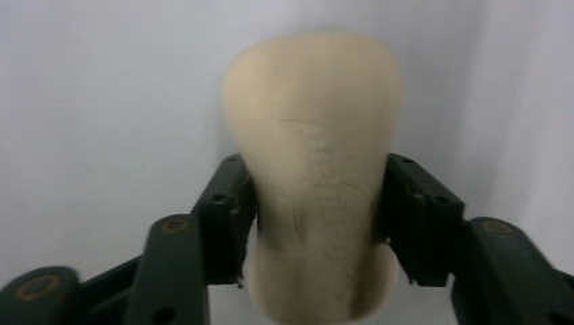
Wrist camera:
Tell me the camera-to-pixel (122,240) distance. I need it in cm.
11.4 cm.

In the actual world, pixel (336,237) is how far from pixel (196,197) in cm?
5.9 cm.

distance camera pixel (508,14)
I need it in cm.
10.3 cm.

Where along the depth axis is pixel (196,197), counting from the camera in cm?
11.1 cm.

